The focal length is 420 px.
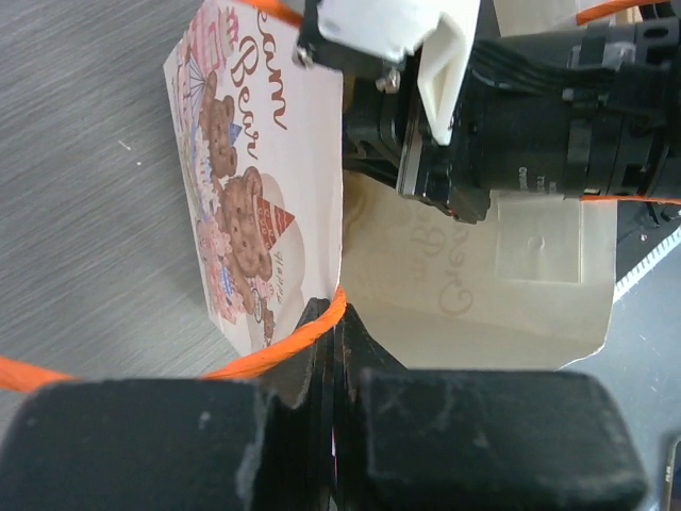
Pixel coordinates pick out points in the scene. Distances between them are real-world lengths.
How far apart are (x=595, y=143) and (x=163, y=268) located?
0.34 metres

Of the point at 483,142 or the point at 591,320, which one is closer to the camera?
the point at 483,142

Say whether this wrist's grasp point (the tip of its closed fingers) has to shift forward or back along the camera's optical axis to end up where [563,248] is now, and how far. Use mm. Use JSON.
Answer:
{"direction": "forward", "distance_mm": 51}

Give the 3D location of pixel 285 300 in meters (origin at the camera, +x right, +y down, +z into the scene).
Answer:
(-0.024, 0.018, 0.177)

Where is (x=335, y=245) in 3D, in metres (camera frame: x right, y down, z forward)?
(-0.002, -0.004, 0.134)

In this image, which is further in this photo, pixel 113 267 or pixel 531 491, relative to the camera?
pixel 113 267

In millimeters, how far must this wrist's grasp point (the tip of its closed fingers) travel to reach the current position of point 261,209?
62

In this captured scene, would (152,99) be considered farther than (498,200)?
Yes

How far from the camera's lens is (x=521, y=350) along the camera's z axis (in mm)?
200

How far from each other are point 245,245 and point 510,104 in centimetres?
13.3

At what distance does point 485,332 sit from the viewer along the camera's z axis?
0.720 feet

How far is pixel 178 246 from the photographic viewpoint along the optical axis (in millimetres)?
368

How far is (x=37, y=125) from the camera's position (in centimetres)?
32.3

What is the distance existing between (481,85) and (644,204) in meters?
0.54

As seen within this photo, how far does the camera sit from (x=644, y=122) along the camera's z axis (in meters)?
0.12

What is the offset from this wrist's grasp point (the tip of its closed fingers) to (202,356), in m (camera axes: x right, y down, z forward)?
(-0.125, 0.073, 0.237)

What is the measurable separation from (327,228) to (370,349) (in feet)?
0.18

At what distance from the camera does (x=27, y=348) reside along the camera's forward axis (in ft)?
1.11

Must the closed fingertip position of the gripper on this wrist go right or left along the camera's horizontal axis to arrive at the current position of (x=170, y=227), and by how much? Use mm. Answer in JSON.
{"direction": "left", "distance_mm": 146}

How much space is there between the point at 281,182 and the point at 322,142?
35 millimetres

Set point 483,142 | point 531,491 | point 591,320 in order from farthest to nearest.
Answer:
point 591,320 > point 483,142 > point 531,491

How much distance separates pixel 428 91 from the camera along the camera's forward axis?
0.383 ft

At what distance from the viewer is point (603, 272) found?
188mm

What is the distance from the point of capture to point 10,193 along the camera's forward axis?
322mm

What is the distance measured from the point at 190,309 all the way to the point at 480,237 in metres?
0.26

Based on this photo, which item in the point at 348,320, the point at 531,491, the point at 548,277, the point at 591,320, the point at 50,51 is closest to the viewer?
the point at 531,491

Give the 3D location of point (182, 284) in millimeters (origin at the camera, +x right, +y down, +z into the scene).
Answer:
(-142, 24, 373)
